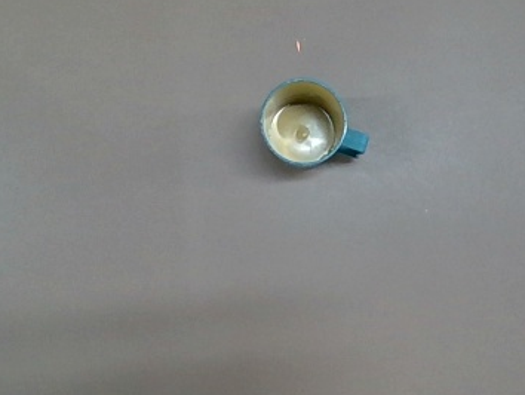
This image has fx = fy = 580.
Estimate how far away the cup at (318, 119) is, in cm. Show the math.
Actual size ≈ 8.9 cm
Edges: (275, 153), (342, 102)
Apparent size = √((342 − 275)² + (153 − 102)²) = 84 px
Depth = focal length × actual size ÷ apparent size = 580 × 8.9 ÷ 84 = 61.5 cm
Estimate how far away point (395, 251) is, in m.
0.641
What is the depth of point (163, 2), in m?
0.626
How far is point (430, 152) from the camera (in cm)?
63.9
